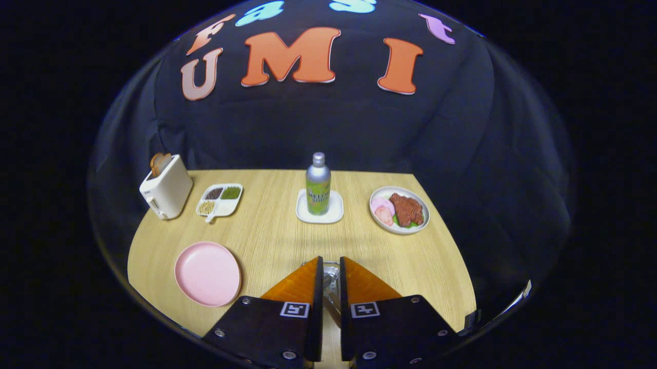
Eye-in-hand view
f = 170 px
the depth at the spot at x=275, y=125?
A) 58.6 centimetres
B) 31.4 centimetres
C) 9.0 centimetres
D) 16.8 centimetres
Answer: A
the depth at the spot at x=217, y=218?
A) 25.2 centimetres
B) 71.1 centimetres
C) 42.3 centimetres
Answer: C
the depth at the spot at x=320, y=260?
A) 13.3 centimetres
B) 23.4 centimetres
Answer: A
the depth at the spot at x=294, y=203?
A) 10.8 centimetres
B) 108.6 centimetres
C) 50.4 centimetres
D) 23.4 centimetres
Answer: C
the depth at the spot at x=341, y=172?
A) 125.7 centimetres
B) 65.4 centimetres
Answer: B
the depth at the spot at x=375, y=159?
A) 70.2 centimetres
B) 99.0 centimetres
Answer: A
